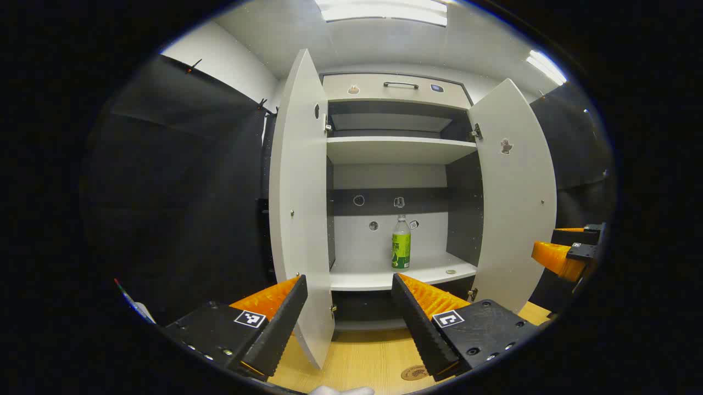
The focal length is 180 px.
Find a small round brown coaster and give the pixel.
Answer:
(415, 372)

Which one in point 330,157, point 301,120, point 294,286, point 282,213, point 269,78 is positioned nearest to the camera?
point 294,286

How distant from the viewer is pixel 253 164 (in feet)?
2.809

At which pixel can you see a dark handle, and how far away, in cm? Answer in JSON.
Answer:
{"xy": [401, 84], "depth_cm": 41.3}

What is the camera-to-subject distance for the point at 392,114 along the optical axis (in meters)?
0.516

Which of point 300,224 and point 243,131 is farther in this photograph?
point 243,131

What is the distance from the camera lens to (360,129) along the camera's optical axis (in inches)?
25.90

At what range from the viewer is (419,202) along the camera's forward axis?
0.679m

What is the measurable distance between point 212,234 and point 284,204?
2.264 ft

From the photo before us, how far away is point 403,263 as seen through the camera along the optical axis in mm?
509

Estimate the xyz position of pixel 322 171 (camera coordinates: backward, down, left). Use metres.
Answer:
(-0.383, -0.073, 0.073)

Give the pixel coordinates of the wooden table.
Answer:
[367,356]

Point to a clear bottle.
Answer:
[400, 243]

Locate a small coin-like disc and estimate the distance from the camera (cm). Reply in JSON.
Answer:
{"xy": [451, 271], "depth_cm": 46.0}

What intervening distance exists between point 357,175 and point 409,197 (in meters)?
0.226

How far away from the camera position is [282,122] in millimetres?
180

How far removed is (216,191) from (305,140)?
0.642 meters

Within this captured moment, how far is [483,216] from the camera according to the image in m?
0.424

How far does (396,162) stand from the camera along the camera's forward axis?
64.7 cm

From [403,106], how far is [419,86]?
0.342 ft

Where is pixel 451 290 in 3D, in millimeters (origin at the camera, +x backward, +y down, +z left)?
(-546, 409, -386)

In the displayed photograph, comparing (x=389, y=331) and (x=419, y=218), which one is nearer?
(x=389, y=331)
